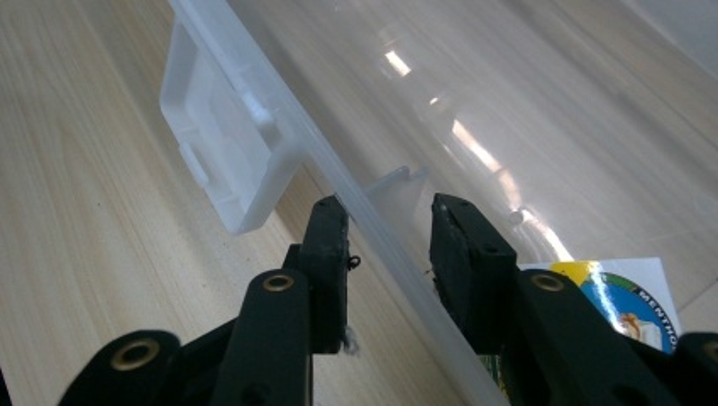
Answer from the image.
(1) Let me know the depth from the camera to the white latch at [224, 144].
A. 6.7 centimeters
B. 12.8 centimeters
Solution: B
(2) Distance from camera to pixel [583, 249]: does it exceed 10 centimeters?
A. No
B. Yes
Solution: B
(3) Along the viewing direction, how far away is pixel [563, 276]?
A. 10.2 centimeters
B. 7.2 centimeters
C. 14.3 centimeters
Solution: B
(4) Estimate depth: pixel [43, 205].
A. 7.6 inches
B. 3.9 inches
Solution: A
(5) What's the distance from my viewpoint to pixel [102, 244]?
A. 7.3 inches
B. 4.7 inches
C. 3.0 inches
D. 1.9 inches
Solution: A
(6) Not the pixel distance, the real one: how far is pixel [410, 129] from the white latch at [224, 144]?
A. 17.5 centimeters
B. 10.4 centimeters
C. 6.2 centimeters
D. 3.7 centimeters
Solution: B
